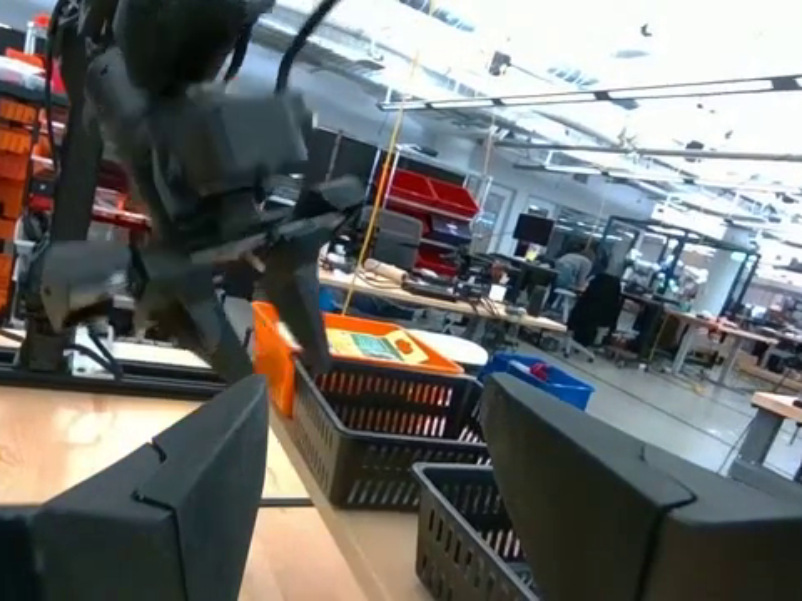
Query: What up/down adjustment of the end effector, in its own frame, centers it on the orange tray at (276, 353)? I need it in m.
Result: Down 0.119 m.
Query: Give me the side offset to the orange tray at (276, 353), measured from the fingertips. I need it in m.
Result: Left 0.046 m.
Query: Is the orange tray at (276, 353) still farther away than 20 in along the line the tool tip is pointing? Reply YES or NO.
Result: NO.
